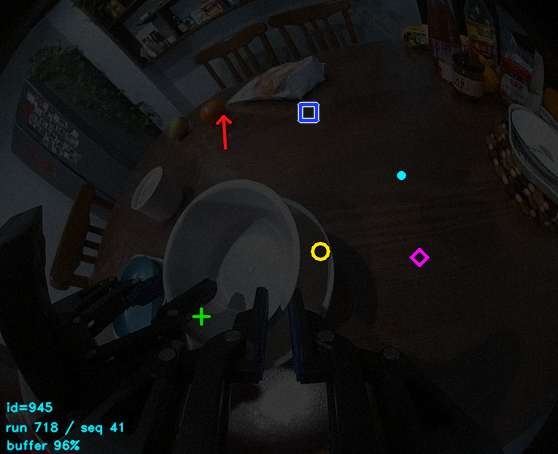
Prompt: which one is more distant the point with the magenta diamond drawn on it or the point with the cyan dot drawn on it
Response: the point with the cyan dot drawn on it

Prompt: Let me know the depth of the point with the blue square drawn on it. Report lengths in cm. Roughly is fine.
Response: 31 cm

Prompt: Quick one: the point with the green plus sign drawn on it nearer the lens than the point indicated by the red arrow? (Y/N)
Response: Y

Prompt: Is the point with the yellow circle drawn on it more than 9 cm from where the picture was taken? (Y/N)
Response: Y

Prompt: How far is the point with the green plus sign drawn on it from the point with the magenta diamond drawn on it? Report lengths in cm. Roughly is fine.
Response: 19 cm

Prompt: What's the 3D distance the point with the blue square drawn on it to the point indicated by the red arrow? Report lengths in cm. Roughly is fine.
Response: 22 cm

